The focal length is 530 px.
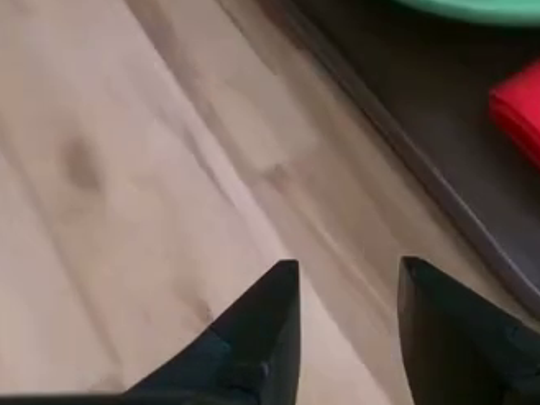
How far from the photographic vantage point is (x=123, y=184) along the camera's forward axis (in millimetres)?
273

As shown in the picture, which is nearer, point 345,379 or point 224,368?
point 224,368

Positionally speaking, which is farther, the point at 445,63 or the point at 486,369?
the point at 445,63

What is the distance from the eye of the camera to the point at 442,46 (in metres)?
0.273

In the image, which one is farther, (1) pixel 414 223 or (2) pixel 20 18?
(2) pixel 20 18

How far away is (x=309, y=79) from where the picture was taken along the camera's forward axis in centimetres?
28.0

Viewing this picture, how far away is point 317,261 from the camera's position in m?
0.246

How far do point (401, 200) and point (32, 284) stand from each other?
0.595ft

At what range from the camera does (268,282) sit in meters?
0.092

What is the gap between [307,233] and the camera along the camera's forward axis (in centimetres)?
25.1

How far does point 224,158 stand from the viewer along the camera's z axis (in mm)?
271

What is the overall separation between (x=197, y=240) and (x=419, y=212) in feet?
0.347

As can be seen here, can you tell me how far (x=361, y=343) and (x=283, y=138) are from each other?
0.107 m

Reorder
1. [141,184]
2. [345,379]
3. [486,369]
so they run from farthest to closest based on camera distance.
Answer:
1. [141,184]
2. [345,379]
3. [486,369]

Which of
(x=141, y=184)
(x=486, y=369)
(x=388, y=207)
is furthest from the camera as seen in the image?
(x=141, y=184)

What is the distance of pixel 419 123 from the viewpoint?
0.849ft

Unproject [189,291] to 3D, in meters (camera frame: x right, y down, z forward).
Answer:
(-0.037, 0.041, 0.249)

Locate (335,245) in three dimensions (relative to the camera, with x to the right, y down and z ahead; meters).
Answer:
(0.031, 0.020, 0.247)

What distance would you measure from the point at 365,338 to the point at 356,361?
0.034 feet

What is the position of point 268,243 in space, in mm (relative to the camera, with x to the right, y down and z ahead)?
(0, 19, 252)

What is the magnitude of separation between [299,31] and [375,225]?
0.352 ft

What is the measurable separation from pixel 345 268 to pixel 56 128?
172 millimetres

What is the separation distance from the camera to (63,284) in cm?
25.8
